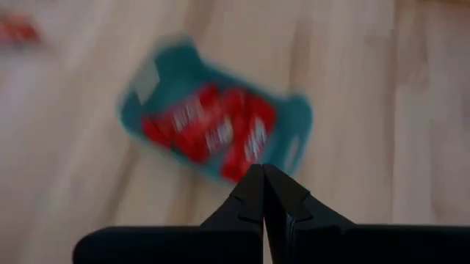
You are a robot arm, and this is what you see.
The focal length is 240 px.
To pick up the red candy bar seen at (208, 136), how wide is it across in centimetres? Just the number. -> 3.6
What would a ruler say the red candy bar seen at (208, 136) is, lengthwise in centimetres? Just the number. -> 7.9
